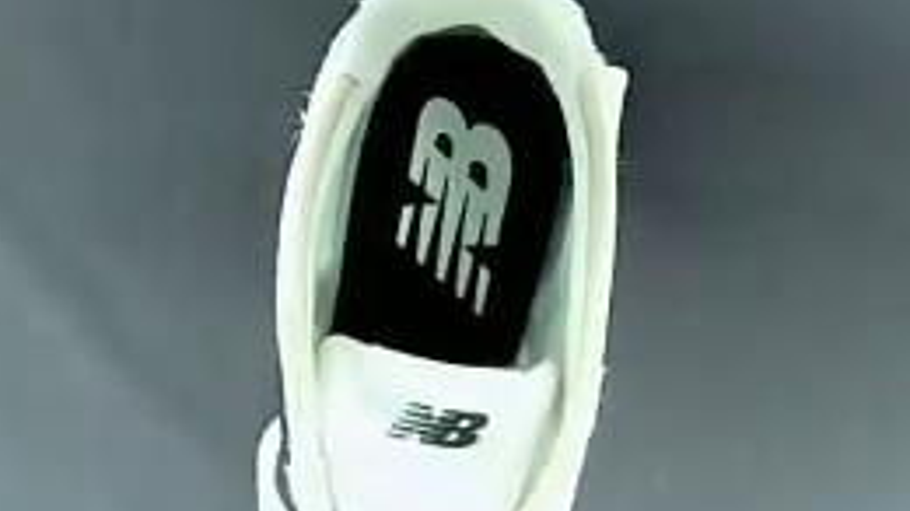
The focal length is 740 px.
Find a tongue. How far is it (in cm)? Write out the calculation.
Position in the image: (432, 442)
Opposite edges: (332, 452), (530, 476)
Span in pixels = sqrt((530 - 332)**2 + (476 - 452)**2) = 199 px
Real span ~ 4.8 cm
Depth = focal length * real span / span in pixels = 740 * 4.8 / 199 = 17.8 cm
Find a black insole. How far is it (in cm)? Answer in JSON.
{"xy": [463, 148], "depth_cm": 20.6}
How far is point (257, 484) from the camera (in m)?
0.275
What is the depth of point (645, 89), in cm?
24.0
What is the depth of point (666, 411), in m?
0.262
